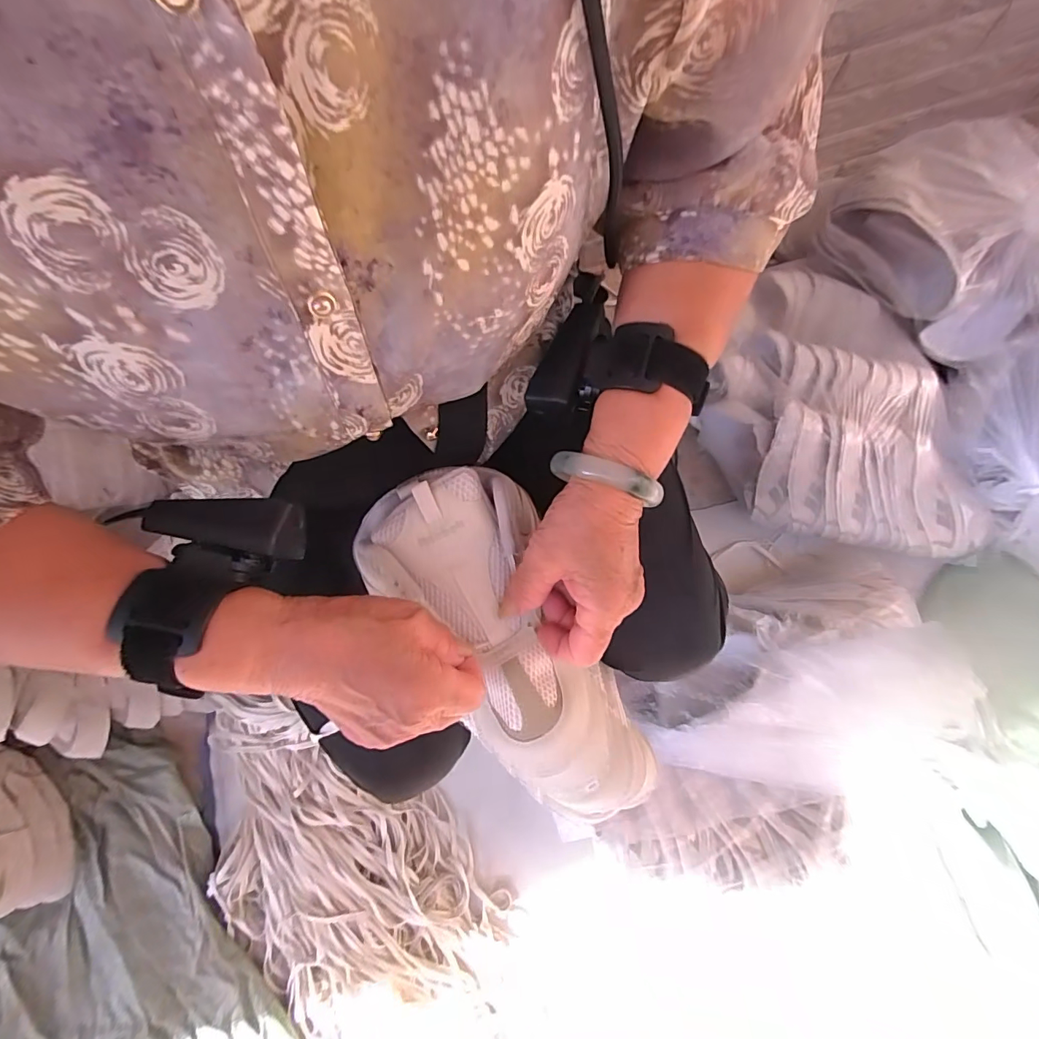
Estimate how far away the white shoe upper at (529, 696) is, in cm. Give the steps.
Edges: (426, 473), (597, 824)
Actual size ≈ 26.0 cm
Size in pixels = √((597 − 426)² + (824 − 473)²) = 390 px
Focal length ≈ 480 px
Distance = focal length × actual size / size in pixels = 480 × 26.0 / 390 = 32.0 cm
